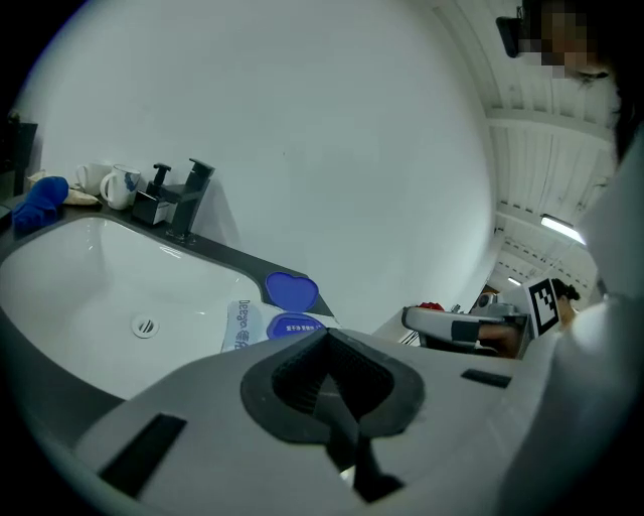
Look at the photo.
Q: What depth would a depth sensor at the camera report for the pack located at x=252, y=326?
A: 18.4 centimetres
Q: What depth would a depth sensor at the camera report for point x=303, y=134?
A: 35.0 centimetres
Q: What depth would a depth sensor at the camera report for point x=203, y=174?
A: 25.4 centimetres
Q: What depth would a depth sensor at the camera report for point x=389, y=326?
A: 106.4 centimetres
